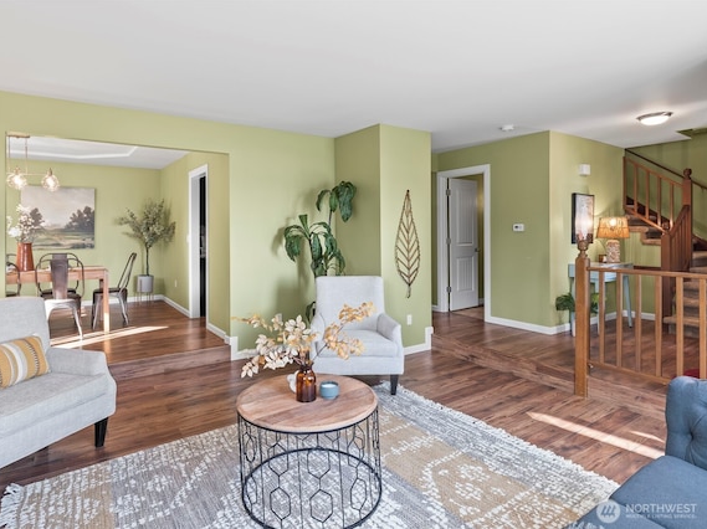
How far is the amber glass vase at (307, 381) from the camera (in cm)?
220.5
